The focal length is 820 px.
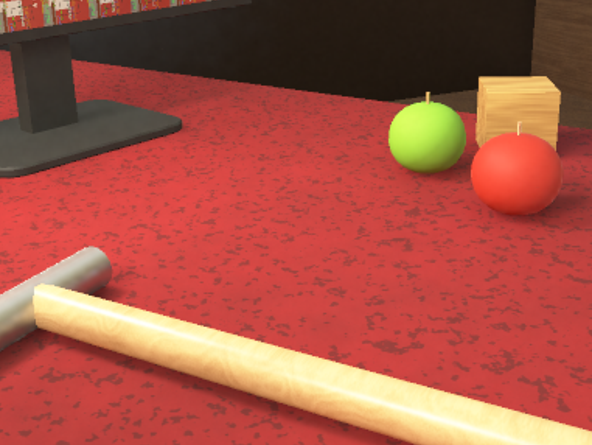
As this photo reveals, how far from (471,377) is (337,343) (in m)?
0.073

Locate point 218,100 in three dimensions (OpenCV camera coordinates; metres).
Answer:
(-0.093, -0.146, 0.968)

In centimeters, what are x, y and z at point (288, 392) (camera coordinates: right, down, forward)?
(-0.4, 7.8, 38.3)

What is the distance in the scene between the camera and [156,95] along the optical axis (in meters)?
1.000

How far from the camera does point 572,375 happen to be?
0.419m

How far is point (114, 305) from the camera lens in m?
0.438

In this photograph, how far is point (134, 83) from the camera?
1.070m

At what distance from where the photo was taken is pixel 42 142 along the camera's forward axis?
786 millimetres

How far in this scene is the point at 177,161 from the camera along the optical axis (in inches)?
29.64

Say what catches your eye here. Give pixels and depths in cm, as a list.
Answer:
- cube (518,105): 71.7 cm
- hammer (297,381): 38.0 cm

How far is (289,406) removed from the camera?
0.396 m

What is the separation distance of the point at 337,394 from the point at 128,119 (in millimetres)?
559

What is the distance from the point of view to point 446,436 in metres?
0.350
